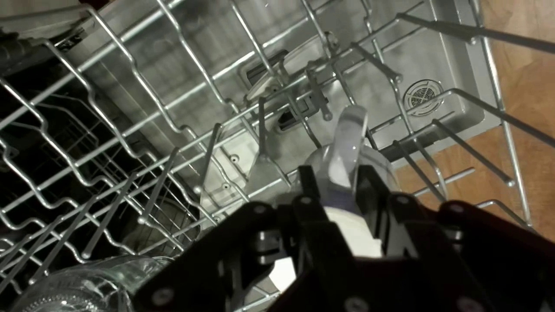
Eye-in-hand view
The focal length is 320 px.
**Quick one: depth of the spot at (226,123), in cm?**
Roughly 25.5 cm

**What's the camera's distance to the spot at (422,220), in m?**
Roughly 0.111 m

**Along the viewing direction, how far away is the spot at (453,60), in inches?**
Roughly 24.7 in

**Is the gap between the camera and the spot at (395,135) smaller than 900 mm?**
Yes

